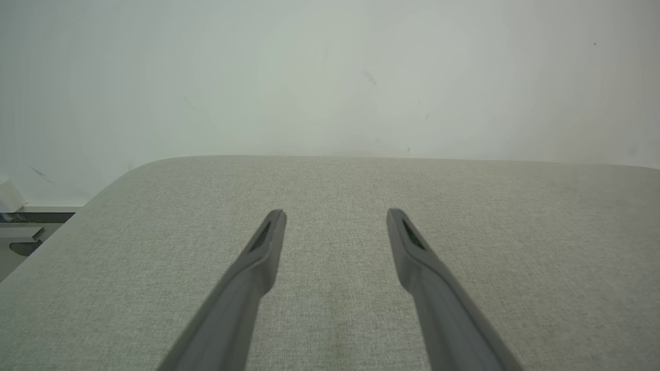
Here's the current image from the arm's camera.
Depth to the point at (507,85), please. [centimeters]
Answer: I'd say 60.9 cm.
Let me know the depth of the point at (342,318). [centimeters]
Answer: Roughly 17.9 cm from the viewpoint.
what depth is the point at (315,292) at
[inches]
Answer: 7.6 in, roughly.
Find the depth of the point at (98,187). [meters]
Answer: Depth: 0.699 m.
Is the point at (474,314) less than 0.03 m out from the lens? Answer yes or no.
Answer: no
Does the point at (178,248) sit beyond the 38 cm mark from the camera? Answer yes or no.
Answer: no
